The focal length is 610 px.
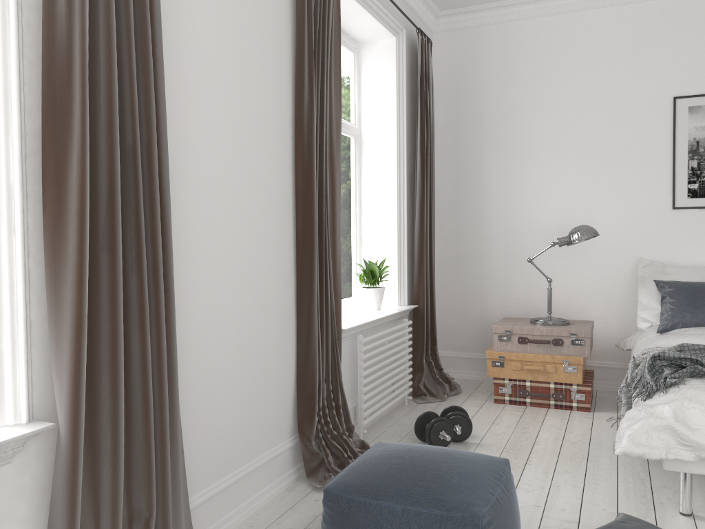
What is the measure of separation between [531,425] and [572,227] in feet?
5.57

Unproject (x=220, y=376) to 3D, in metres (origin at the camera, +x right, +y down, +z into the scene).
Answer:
(-0.52, 0.44, 2.40)

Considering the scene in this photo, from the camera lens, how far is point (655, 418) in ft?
8.00

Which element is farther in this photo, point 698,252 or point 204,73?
point 698,252

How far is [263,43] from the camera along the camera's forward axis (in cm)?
268

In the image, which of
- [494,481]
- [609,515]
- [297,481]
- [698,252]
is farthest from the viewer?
[698,252]

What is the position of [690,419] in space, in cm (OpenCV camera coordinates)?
(134, 61, 242)

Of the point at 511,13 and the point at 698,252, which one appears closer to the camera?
the point at 698,252

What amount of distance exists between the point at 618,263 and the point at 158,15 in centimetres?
385

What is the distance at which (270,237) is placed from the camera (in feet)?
9.01

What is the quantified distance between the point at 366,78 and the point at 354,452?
8.91 ft

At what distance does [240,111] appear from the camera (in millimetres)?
2521

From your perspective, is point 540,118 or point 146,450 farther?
point 540,118

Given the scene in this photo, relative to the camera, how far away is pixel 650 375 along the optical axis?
9.16 ft

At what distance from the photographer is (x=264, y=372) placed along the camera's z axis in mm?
2700

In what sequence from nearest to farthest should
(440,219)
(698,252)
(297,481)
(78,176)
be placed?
(78,176)
(297,481)
(698,252)
(440,219)

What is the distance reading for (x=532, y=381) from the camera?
4.20 meters

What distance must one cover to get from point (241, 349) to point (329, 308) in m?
0.68

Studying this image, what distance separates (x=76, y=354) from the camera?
1.57m

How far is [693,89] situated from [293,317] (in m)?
3.43

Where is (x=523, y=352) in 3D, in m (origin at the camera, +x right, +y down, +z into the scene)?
(1.18, 0.61, 4.22)

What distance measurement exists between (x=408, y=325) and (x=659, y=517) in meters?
2.30

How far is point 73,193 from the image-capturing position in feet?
5.20
